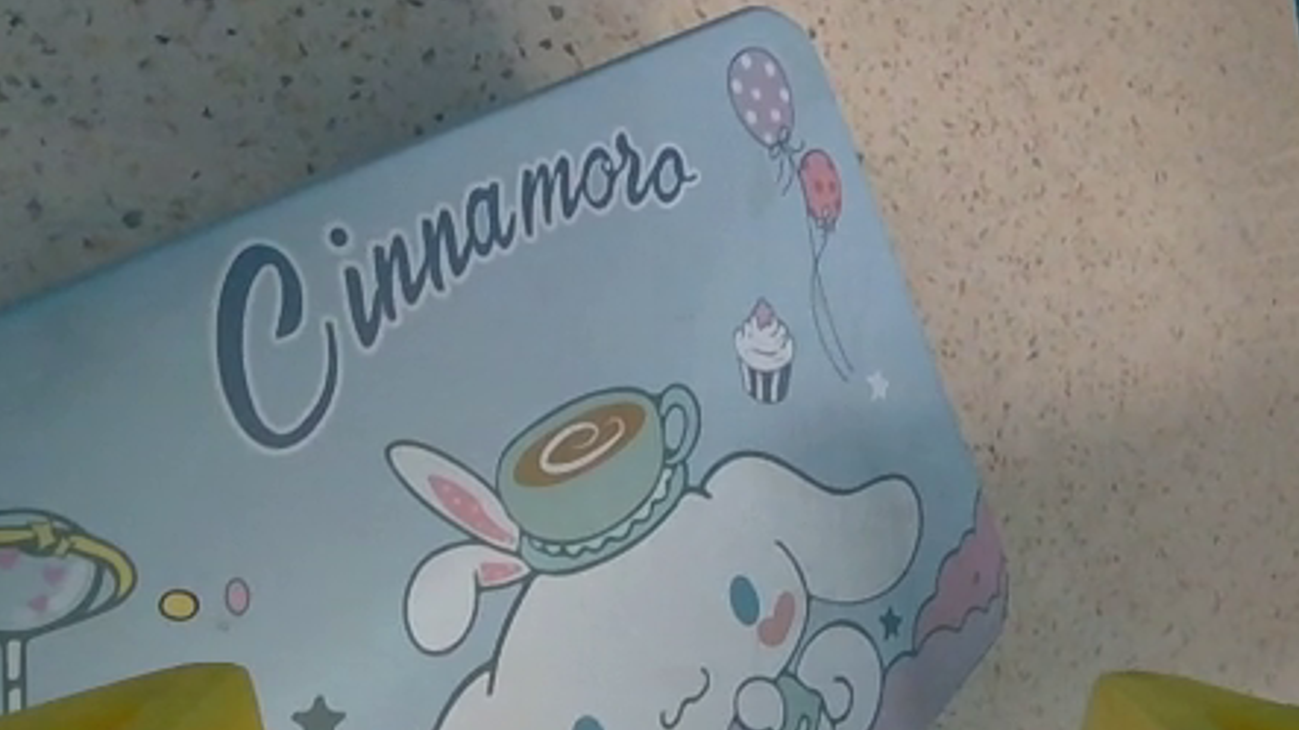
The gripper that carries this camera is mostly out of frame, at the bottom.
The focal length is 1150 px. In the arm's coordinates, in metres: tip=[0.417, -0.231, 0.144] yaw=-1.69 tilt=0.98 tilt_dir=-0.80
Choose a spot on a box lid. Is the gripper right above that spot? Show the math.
Box lid: pixel (391, 458)
Where the gripper would land: (356, 680)
Gap right in the image ≈ 0.002 m
Gap up in the image ≈ 0.026 m
Image right, in the arm's axes = (cos(yaw), sin(yaw)) = (cos(-1.69), sin(-1.69)) = (-0.119, -0.993)
Image up, in the arm's axes = (-sin(yaw), cos(yaw)) = (0.993, -0.119)
Move = gap right × image right + gap up × image up = 0.002 × (-0.119, -0.993) + 0.026 × (0.993, -0.119) = (0.026, -0.005) m
New position = tip + move = (0.417, -0.231) + (0.026, -0.005) = (0.443, -0.236) m
Distance to move = √(0.026² + (-0.005)²) = 0.026 m
Lined up (within 0.02 m)? 0.026 ≥ 0.02, so no
